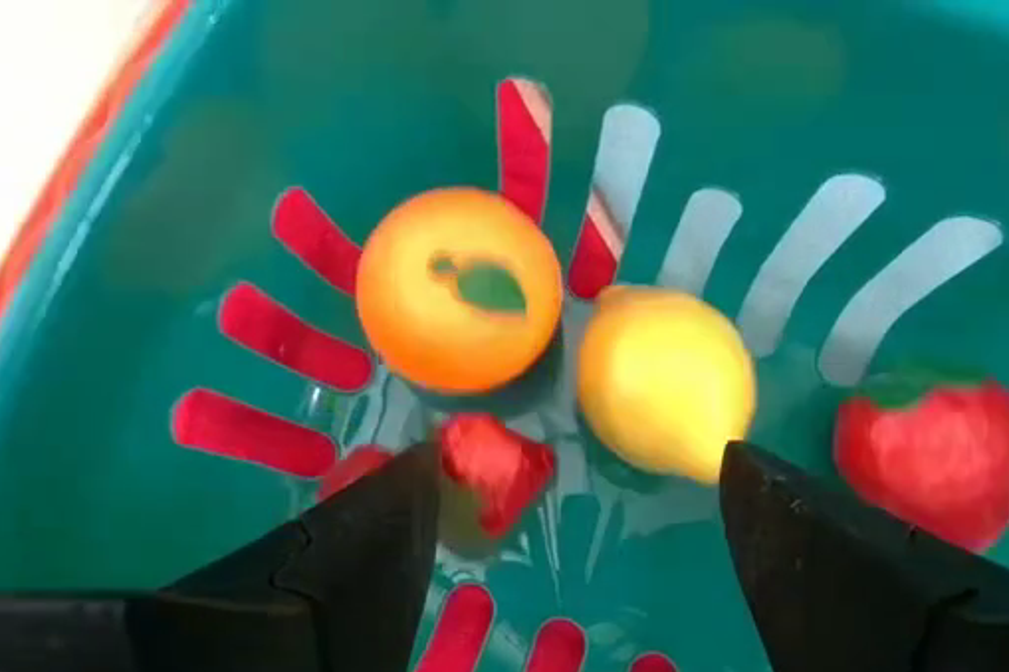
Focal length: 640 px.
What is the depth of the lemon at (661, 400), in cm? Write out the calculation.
Real span ≈ 4.2 cm
Endpoints: (646, 471), (685, 295)
Apparent span = √((685 − 646)² + (471 − 295)²) = 180 px
Distance from the camera = focal length × real span / apparent span = 640 × 4.2 / 180 = 14.9 cm
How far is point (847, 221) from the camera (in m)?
0.152
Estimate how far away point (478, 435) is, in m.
0.167
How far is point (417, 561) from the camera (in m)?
0.089
